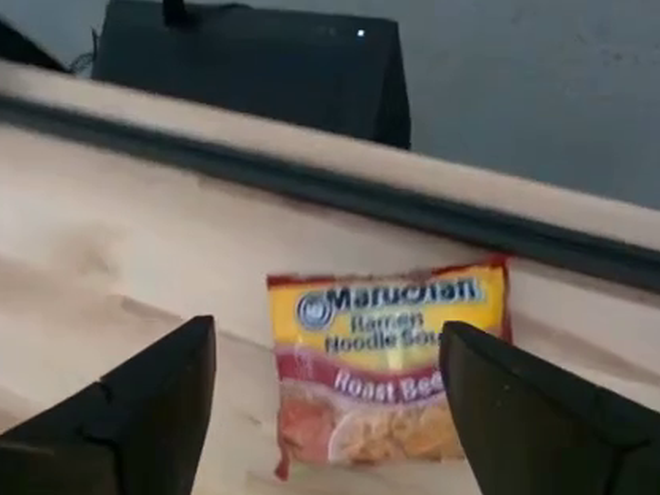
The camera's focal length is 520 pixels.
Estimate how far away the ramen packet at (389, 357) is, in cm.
27.0
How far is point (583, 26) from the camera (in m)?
1.063
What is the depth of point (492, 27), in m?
1.108
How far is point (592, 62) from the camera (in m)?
1.048
